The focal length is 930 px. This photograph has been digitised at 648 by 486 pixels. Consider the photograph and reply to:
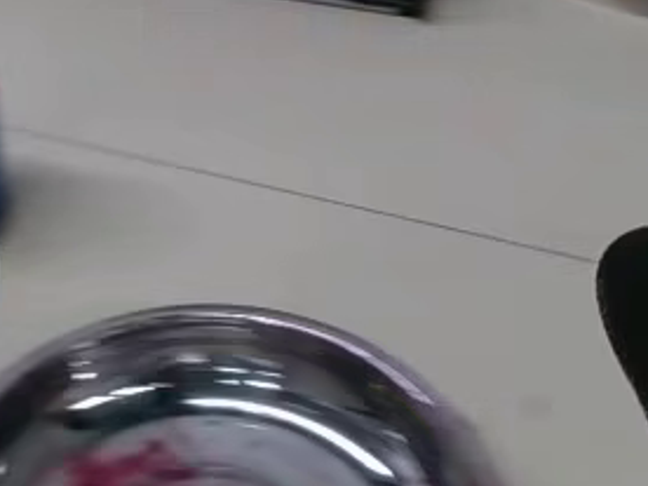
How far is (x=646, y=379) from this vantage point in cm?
9.9

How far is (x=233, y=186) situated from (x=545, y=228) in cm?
11.7

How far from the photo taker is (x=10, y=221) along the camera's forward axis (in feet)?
1.09

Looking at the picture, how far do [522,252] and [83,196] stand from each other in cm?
16.4

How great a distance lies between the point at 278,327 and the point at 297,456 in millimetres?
37

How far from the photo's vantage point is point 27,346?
28.4 cm

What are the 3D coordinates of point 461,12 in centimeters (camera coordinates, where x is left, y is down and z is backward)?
(-7.1, -12.0, -49.0)

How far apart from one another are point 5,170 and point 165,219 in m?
0.07

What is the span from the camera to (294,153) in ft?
1.25

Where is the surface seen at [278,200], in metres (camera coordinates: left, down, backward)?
(0.018, -0.016, -0.356)

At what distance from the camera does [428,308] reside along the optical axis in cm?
31.3

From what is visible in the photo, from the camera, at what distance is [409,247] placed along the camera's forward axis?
339mm

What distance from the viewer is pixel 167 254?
0.33 metres

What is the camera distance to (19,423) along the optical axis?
0.797 feet

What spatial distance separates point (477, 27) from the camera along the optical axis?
47.8cm

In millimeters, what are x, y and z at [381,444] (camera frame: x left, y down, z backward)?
(-14, 52, -246)
